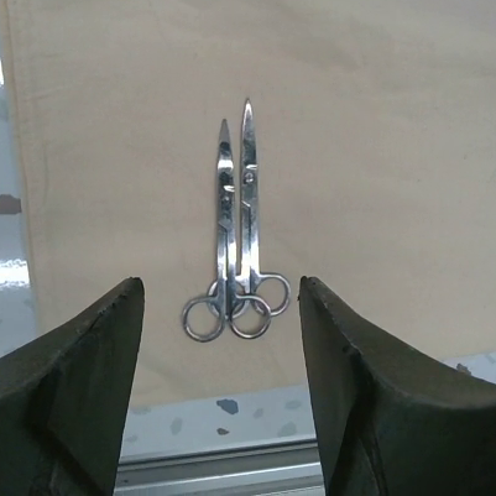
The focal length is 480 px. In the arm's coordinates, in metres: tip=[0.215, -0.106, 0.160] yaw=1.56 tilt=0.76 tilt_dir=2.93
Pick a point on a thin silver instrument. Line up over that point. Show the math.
Thin silver instrument: pixel (223, 297)
Where the gripper would land: (185, 219)
Error right in the image ≈ 0.024 m
Error up in the image ≈ -0.049 m
Image right, in the arm's axes = (cos(yaw), sin(yaw)) = (cos(1.56), sin(1.56)) = (0.011, 1.000)
Image up, in the arm's axes = (-sin(yaw), cos(yaw)) = (-1.000, 0.011)
Move = error right * image right + error up * image up = 0.024 * (0.011, 1.000) + (-0.049) * (-1.000, 0.011) = (0.049, 0.023) m
Goal = tip + move = (0.215, -0.106) + (0.049, 0.023) = (0.264, -0.083) m
Distance to move = sqrt(0.049^2 + 0.023^2) = 0.054 m
Lined up to begin with (within 0.02 m)? 0.054 >= 0.02, so no
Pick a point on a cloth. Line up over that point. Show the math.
Cloth: pixel (387, 32)
Where the gripper would land: (185, 219)
Error right in the image ≈ 0.128 m
Error up in the image ≈ 0.118 m
Image right, in the arm's axes = (cos(yaw), sin(yaw)) = (cos(1.56), sin(1.56)) = (0.011, 1.000)
Image up, in the arm's axes = (-sin(yaw), cos(yaw)) = (-1.000, 0.011)
Move = error right * image right + error up * image up = 0.128 * (0.011, 1.000) + 0.118 * (-1.000, 0.011) = (-0.117, 0.129) m
Goal = tip + move = (0.215, -0.106) + (-0.117, 0.129) = (0.098, 0.023) m
Distance to move = sqrt((-0.117)^2 + 0.129^2) = 0.174 m
Lined up to begin with (within 0.02 m)? 0.174 >= 0.02, so no
